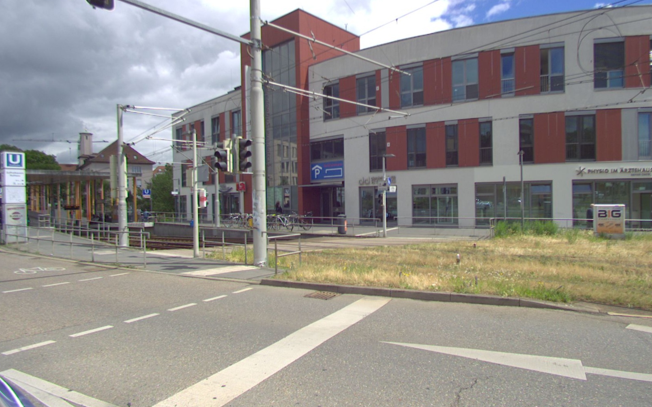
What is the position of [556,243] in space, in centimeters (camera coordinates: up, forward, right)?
(-139, 1407, 817)

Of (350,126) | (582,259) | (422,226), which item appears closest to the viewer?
(582,259)

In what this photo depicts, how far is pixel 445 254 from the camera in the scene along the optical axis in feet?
42.3

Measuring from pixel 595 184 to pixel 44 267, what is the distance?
85.8 feet

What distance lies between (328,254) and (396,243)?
490 cm

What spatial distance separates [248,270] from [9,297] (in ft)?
15.1

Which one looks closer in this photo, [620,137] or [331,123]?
[620,137]

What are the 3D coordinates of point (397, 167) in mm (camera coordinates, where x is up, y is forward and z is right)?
(2382, 27113, 4845)

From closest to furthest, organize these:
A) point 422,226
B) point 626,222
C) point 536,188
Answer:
1. point 626,222
2. point 422,226
3. point 536,188

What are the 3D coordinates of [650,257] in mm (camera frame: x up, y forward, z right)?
(-1399, 10393, 8568)

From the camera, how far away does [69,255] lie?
1544 cm

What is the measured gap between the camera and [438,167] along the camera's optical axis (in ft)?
84.3

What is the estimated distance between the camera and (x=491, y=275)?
27.7 feet

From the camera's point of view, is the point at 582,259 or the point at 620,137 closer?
the point at 582,259

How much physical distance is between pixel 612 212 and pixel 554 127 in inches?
324

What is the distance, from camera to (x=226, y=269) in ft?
34.2

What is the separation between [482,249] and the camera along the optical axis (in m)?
13.8

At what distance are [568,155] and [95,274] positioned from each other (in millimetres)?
24062

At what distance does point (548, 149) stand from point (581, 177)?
2365 mm

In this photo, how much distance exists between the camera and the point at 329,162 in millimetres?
30642

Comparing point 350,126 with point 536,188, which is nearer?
point 536,188

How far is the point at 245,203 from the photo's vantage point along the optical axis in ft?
119

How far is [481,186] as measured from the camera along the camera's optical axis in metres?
24.7
